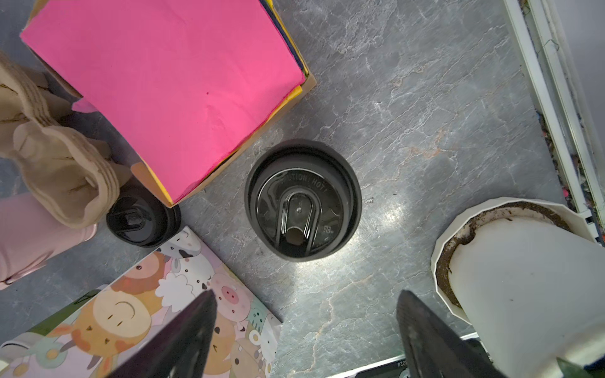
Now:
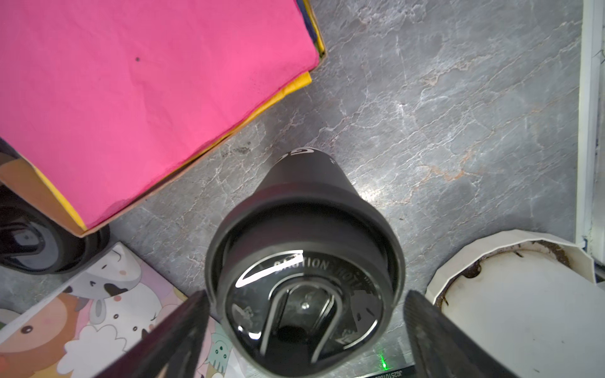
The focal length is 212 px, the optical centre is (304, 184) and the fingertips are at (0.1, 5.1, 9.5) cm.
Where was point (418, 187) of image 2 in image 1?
[403, 165]
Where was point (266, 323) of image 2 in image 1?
[277, 222]
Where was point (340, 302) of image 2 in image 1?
[317, 204]
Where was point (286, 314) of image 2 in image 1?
[290, 218]
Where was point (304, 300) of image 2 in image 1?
[298, 206]
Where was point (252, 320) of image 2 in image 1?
[269, 218]
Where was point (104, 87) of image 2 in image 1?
[188, 111]
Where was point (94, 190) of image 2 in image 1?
[178, 176]
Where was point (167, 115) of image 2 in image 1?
[222, 123]
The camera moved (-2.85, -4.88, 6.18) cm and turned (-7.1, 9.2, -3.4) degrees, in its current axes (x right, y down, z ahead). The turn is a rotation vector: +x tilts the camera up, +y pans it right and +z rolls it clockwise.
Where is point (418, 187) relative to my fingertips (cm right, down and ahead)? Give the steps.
Match in image 1: (403, 165)
Lens distortion: small
Without the rotation = (403, 165) rotated by (7.1, -9.2, 3.4) degrees = (367, 145)
Parallax in x = 367 - 418 = -51 px
Pixels from centre = 367 - 304 = 63 px
Depth = (focal length · move right - pixels from centre · move ahead) / parallax = (212 · (-2.85) - 63 · 6.18) / (-51) = (-604.2 - 389.34) / (-51) = -993.54 / (-51) = 19.5 cm
Right of the camera = (x - centre x) · depth / focal length = (418 - 304) · 19.5 / 212 = 10.5 cm
Down from the camera = (y - centre y) · depth / focal length = (187 - 184) · 19.5 / 212 = 0.3 cm
From the fingertips = (right, down, depth) - fingertips = (10.5, 0.3, 19.5) - (0.1, 5.1, 9.5) = (10.4, -4.8, 10.0) cm
Between the fingers? no
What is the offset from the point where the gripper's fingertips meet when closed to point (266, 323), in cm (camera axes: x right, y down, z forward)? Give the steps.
Match in image 1: (277, 222)
Lens distortion: small
Without the rotation = (277, 222) rotated by (7.1, -9.2, 3.4) degrees = (240, 193)
Parallax in y = 193 - 323 = -130 px
Pixels from centre = 193 - 184 = 9 px
Depth = (focal length · move down - pixels from centre · move ahead) / parallax = (212 · (-4.88) - 9 · 6.18) / (-130) = (-1034.56 - 55.62) / (-130) = -1090.18 / (-130) = 8.4 cm
Right of the camera ≈ -1.5 cm
Down from the camera ≈ 5.1 cm
From the fingertips = (right, down, depth) - fingertips = (-1.5, 5.1, 8.4) - (0.1, 5.1, 9.5) = (-1.6, 0.0, -1.1) cm
Between the fingers? yes
